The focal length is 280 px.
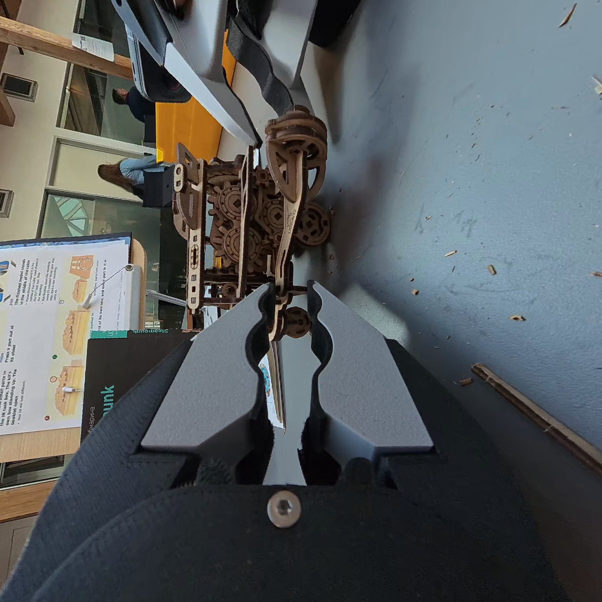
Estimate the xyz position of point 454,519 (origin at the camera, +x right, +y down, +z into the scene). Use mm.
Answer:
(28, 40, 51)

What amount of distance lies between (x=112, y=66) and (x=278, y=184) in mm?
5124

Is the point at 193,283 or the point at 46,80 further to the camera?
the point at 46,80

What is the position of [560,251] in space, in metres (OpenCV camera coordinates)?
(0.066, -0.012, 0.075)

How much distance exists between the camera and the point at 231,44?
18.2cm

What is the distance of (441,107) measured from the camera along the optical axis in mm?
108

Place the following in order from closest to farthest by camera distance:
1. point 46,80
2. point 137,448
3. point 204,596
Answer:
point 204,596
point 137,448
point 46,80

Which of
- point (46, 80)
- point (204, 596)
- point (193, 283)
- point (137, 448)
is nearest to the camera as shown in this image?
point (204, 596)

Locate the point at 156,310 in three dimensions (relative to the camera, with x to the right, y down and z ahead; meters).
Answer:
(-2.144, 0.141, 4.144)

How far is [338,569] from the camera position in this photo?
1.66 inches

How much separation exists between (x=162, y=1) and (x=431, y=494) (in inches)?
8.92

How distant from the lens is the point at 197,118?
46.4 centimetres

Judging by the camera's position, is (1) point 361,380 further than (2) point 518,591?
Yes

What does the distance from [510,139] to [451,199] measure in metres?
0.022

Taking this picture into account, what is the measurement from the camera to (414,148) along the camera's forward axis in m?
0.119

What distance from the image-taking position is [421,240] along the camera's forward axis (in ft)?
0.373

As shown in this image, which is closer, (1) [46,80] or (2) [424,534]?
(2) [424,534]

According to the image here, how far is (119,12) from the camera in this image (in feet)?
0.491

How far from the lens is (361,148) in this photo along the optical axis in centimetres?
15.0

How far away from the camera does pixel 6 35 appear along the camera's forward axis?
10.603ft

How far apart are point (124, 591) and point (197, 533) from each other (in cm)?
1.1

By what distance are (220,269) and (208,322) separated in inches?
17.26

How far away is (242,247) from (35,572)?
4.90 inches
